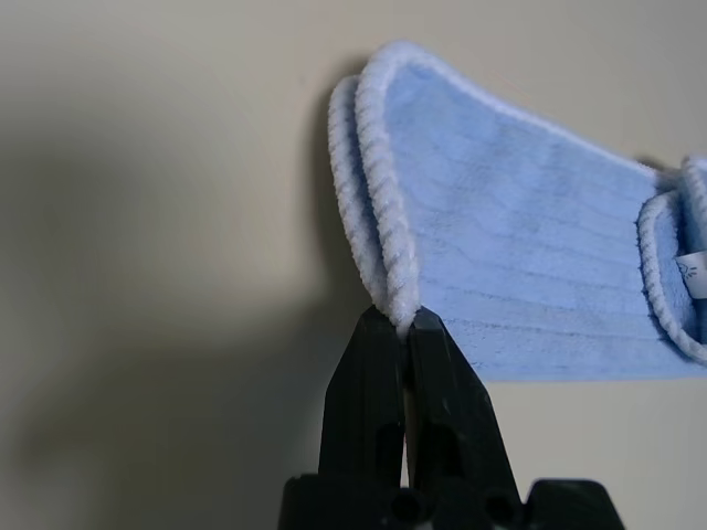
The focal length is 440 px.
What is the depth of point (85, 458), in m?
0.111
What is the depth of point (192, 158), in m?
0.135
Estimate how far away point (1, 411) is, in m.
0.104
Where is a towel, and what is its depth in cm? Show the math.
Location: (487, 218)
Edges: (518, 108), (518, 379)
Size in the image = 379 - 108 = 271 px
True size ≈ 10.9 cm
Distance from the camera = focal length * true size / size in the image = 440 * 10.9 / 271 = 17.7 cm
